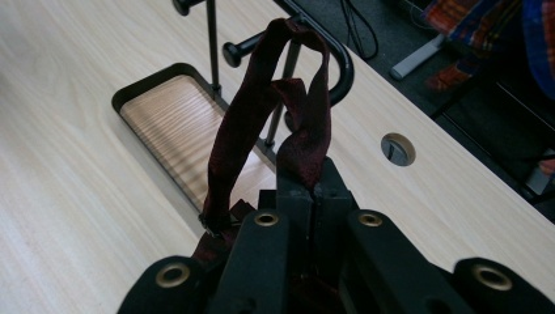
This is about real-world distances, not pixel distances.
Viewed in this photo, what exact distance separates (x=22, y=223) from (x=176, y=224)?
0.438 feet

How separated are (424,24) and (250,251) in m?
1.860

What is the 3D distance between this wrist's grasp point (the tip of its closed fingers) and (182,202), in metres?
0.212

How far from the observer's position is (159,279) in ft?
0.183

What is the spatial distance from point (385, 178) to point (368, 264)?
1.025 ft

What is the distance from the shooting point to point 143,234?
0.891 ft

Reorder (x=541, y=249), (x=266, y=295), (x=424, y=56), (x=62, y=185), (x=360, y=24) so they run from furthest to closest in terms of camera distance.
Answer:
(x=360, y=24) > (x=424, y=56) > (x=541, y=249) > (x=62, y=185) > (x=266, y=295)

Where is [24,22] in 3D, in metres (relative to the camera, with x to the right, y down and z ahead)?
(-0.312, -0.165, 0.349)

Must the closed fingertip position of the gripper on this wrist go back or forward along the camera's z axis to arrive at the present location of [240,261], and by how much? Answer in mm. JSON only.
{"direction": "back", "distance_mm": 54}

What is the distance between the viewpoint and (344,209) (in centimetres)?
7.9

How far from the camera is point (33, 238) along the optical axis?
0.829 feet

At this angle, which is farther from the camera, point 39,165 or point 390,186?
point 390,186

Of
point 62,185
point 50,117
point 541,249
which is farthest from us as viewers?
point 541,249

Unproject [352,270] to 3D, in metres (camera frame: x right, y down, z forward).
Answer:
(0.019, 0.028, 0.071)

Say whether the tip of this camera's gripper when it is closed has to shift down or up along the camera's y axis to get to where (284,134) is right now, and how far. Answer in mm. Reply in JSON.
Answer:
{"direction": "up", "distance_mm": 34}

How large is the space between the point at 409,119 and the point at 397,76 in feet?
3.431

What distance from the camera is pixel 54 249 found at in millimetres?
252

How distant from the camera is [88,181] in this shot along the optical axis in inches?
11.15

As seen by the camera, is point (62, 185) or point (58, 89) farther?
point (58, 89)

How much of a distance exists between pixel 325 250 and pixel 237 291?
0.037 metres

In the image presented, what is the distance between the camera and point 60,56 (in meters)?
0.338

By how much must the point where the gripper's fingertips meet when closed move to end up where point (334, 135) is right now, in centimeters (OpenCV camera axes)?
(6.4, -3.4, 25.1)

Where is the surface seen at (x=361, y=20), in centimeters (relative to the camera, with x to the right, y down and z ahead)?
(45.3, -72.9, 151.1)

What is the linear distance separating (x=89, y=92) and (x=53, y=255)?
7.07 inches

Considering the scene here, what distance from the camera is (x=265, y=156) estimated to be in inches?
12.66

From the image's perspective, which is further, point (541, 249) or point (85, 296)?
point (541, 249)

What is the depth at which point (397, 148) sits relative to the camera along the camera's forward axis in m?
0.386
